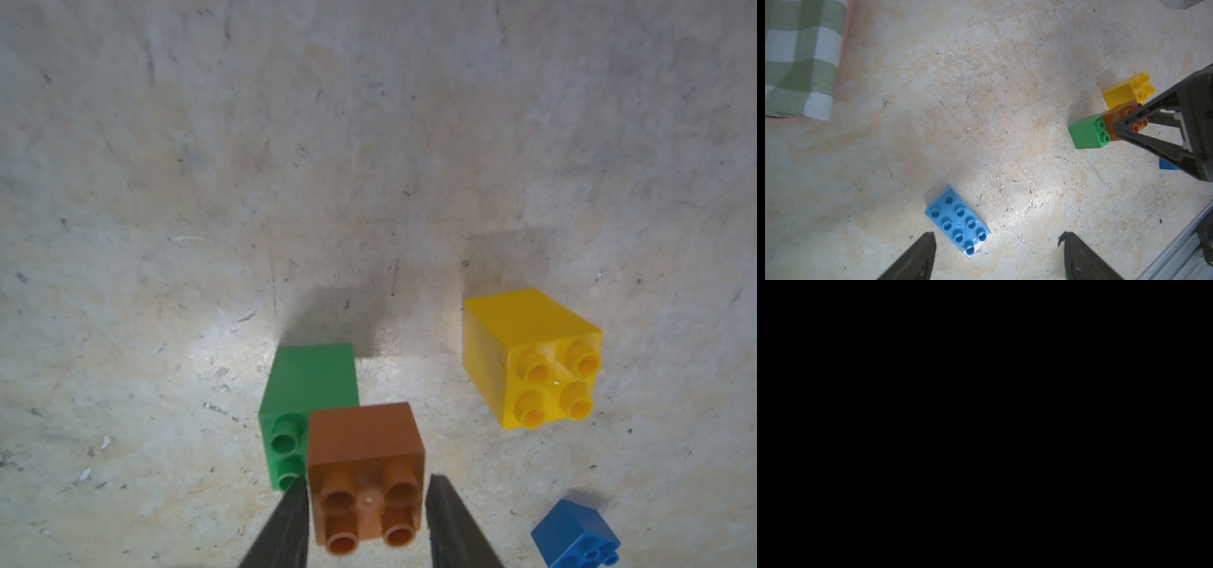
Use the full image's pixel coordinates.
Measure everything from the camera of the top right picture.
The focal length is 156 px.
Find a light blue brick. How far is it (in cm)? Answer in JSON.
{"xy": [957, 222], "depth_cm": 15.3}
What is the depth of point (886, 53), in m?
0.15
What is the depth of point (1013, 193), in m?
0.19
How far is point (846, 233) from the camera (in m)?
0.14
